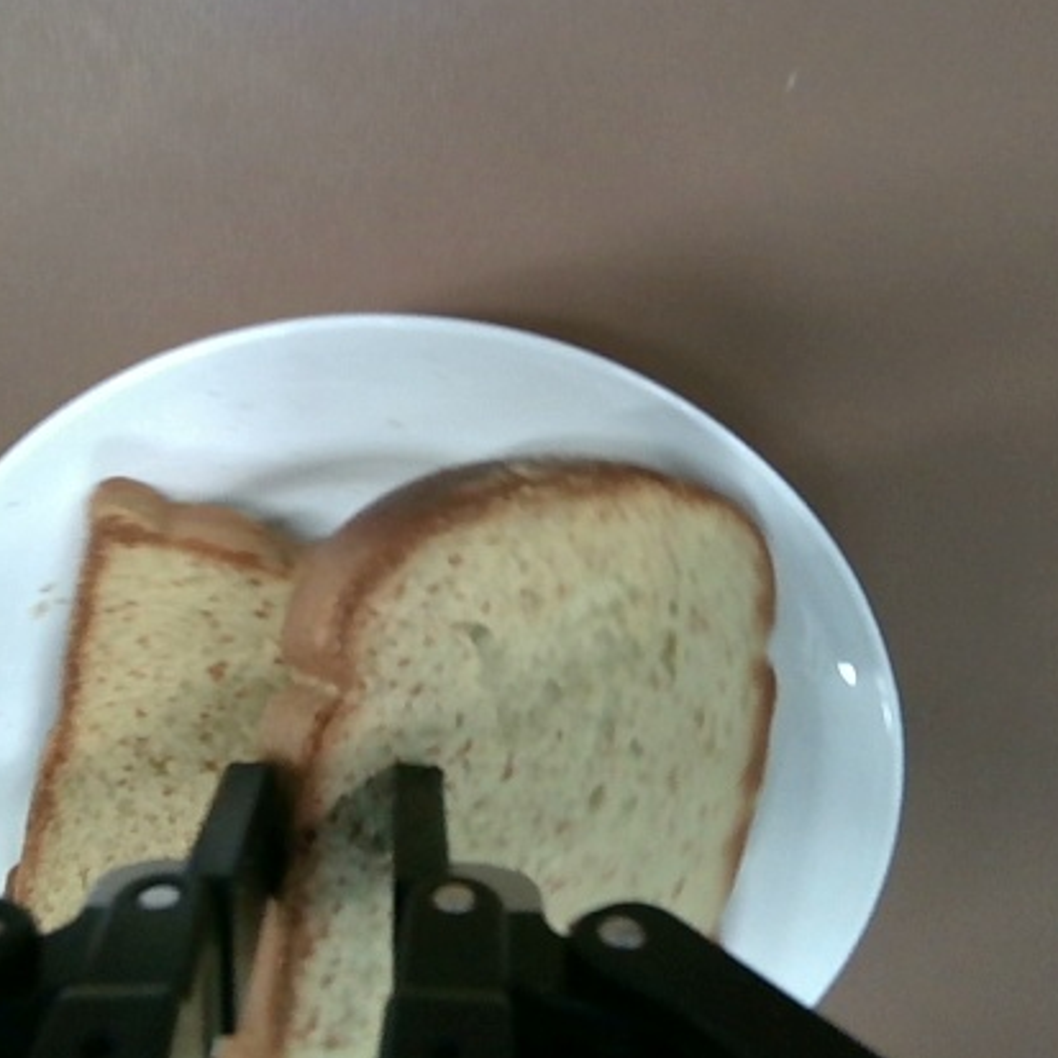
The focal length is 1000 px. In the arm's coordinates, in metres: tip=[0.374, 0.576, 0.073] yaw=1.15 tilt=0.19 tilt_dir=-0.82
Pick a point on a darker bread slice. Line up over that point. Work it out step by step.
Darker bread slice: at (154, 695)
Where the gripper would land: (338, 826)
Offset right in the image ≈ -0.044 m
Offset up in the image ≈ -0.001 m
Image right, in the arm's axes = (cos(yaw), sin(yaw)) = (cos(1.15), sin(1.15)) = (0.408, 0.913)
Image up, in the arm's axes = (-sin(yaw), cos(yaw)) = (-0.913, 0.408)
Move = offset right × image right + offset up × image up = -0.044 × (0.408, 0.913) + (-0.001) × (-0.913, 0.408) = (-0.017, -0.041) m
Goal = tip + move = (0.374, 0.576) + (-0.017, -0.041) = (0.357, 0.535) m
Distance to move = √((-0.017)² + (-0.041)²) = 0.044 m
Lined up to begin with (within 0.02 m)? 0.044 ≥ 0.02, so no
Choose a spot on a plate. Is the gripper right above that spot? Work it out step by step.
Plate: at (347, 398)
Where the gripper would land: (338, 826)
Offset right in the image ≈ -0.003 m
Offset up in the image ≈ 0.060 m
Image right, in the arm's axes = (cos(yaw), sin(yaw)) = (cos(1.15), sin(1.15)) = (0.408, 0.913)
Image up, in the arm's axes = (-sin(yaw), cos(yaw)) = (-0.913, 0.408)
Move = offset right × image right + offset up × image up = -0.003 × (0.408, 0.913) + 0.060 × (-0.913, 0.408) = (-0.056, 0.022) m
Goal = tip + move = (0.374, 0.576) + (-0.056, 0.022) = (0.318, 0.598) m
Distance to move = √((-0.056)² + 0.022²) = 0.060 m
Lined up (within 0.02 m)? 0.060 ≥ 0.02, so no
